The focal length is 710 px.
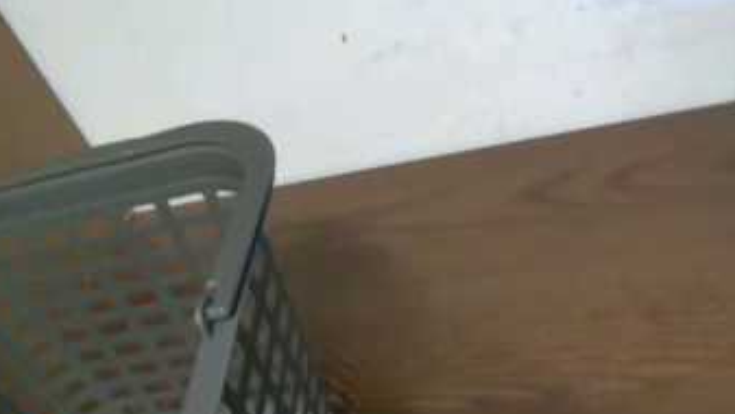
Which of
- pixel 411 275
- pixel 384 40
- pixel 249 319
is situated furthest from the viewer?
pixel 384 40

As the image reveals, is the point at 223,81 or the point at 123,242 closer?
the point at 123,242

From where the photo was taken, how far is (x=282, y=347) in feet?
1.367

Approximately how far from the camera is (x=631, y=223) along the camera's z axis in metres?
0.656

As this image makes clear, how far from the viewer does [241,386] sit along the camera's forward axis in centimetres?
32.2

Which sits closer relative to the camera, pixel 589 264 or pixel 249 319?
pixel 249 319

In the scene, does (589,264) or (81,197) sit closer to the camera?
(81,197)

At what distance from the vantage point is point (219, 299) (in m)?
0.316

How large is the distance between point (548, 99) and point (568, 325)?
0.935 ft

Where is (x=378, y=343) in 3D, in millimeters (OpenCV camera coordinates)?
(11, 124, 640)

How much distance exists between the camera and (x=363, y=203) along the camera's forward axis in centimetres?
80.6

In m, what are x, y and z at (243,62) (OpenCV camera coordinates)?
(-0.132, -0.155, 0.779)

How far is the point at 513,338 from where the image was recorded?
0.595 meters

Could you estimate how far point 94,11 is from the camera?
759mm

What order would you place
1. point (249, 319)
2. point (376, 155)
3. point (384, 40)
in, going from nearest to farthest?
point (249, 319) < point (384, 40) < point (376, 155)

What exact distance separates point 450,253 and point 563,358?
6.78 inches

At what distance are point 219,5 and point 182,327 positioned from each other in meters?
0.364

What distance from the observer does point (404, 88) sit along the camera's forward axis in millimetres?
781

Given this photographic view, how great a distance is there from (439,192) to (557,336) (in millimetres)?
244

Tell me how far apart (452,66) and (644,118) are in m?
0.220

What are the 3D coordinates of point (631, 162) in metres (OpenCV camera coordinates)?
(0.272, -0.046, 0.720)

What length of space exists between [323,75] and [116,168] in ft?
1.213

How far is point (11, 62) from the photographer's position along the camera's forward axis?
759 mm
